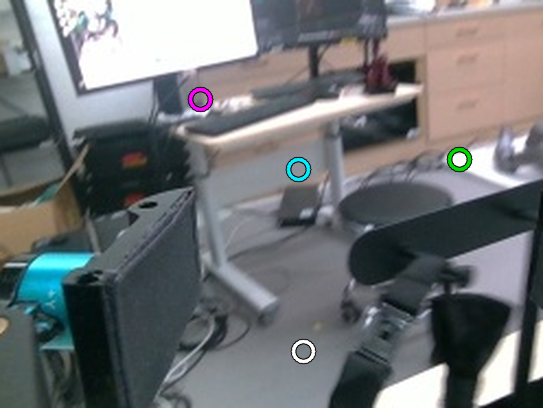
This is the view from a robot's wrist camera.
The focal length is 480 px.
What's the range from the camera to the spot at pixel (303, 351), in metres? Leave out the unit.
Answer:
1.43
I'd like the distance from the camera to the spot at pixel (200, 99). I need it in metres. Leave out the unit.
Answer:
2.35
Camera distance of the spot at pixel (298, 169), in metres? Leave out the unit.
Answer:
1.93
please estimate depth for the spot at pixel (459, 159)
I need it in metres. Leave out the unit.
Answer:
2.70
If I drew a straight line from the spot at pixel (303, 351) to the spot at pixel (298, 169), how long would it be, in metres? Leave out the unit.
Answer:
0.77
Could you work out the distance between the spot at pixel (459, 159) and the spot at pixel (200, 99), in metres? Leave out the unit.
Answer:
1.51
